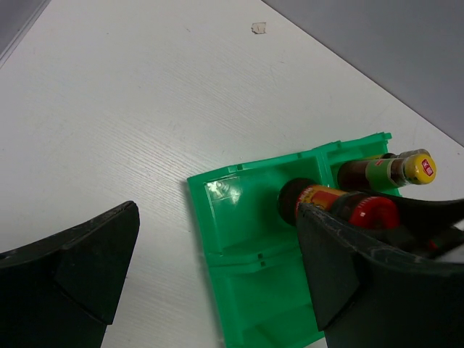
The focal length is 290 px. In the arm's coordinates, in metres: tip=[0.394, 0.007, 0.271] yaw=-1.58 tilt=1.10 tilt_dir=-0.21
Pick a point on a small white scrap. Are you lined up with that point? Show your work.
Small white scrap: at (258, 28)
Where the gripper would land if lowered vertically: (155, 220)
Error right in the image ≈ 0.154 m
Error up in the image ≈ 0.321 m
Image right, in the arm's axes = (cos(yaw), sin(yaw)) = (cos(-1.58), sin(-1.58)) = (-0.009, -1.000)
Image up, in the arm's axes = (-sin(yaw), cos(yaw)) = (1.000, -0.009)
Move = error right × image right + error up × image up = 0.154 × (-0.009, -1.000) + 0.321 × (1.000, -0.009) = (0.320, -0.157) m
Target = tip + move = (0.394, 0.007) + (0.320, -0.157) = (0.714, -0.150) m
Length of the move = √(0.320² + (-0.157)²) = 0.356 m
Lined up (within 0.02 m)? 0.356 ≥ 0.02, so no
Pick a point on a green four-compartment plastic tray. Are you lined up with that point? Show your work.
Green four-compartment plastic tray: at (251, 248)
Where the gripper would land if lowered vertically: (155, 220)
Error right in the image ≈ 0.119 m
Error up in the image ≈ -0.036 m
Image right, in the arm's axes = (cos(yaw), sin(yaw)) = (cos(-1.58), sin(-1.58)) = (-0.009, -1.000)
Image up, in the arm's axes = (-sin(yaw), cos(yaw)) = (1.000, -0.009)
Move = error right × image right + error up × image up = 0.119 × (-0.009, -1.000) + (-0.036) × (1.000, -0.009) = (-0.037, -0.119) m
Target = tip + move = (0.394, 0.007) + (-0.037, -0.119) = (0.357, -0.112) m
Length of the move = √((-0.037)² + (-0.119)²) = 0.125 m
Lined up (within 0.02 m)? 0.125 ≥ 0.02, so no
